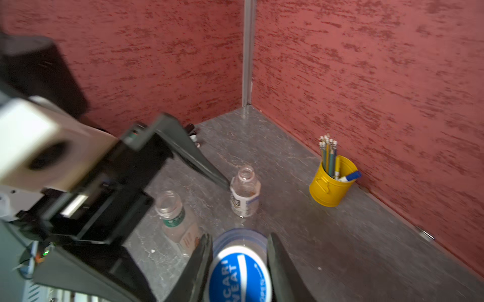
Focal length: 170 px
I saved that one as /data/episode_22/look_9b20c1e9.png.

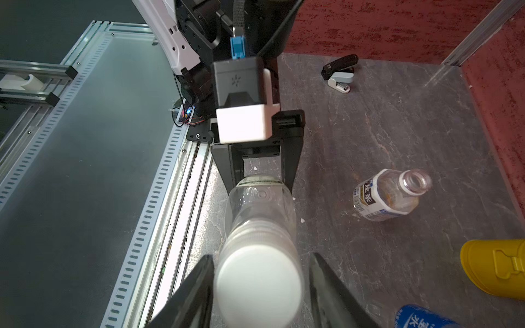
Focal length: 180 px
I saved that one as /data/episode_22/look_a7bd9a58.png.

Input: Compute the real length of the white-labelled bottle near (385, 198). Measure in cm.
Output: ~11.0 centimetres
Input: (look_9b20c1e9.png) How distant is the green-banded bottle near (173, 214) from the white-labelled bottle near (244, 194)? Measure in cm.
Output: ~13.2 centimetres
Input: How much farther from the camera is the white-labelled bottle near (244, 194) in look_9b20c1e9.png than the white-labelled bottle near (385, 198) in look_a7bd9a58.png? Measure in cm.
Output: 7.5 centimetres
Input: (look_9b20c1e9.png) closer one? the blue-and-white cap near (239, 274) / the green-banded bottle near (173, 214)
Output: the blue-and-white cap
